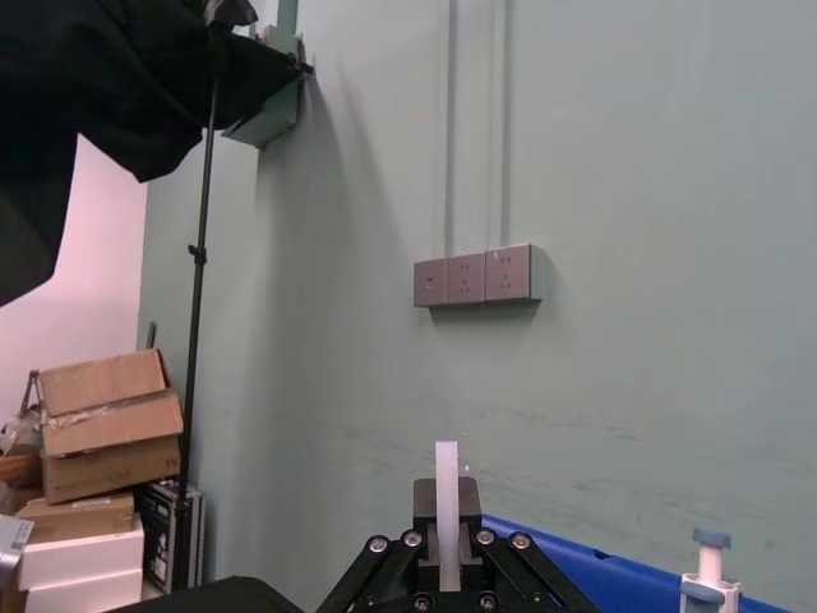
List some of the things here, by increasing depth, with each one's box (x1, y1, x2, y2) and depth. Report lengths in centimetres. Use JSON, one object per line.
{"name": "blue plastic bin", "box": [483, 516, 789, 613], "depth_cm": 31.1}
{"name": "wall power socket", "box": [414, 244, 548, 308], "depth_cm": 80.1}
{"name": "black cloth", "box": [0, 0, 299, 305], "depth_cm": 104.5}
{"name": "black light stand", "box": [171, 77, 218, 591], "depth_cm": 121.4}
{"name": "white box", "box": [19, 515, 144, 590], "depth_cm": 145.9}
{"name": "cardboard box", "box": [17, 492, 134, 544], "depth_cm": 155.5}
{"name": "cardboard box", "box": [34, 350, 183, 504], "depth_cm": 161.5}

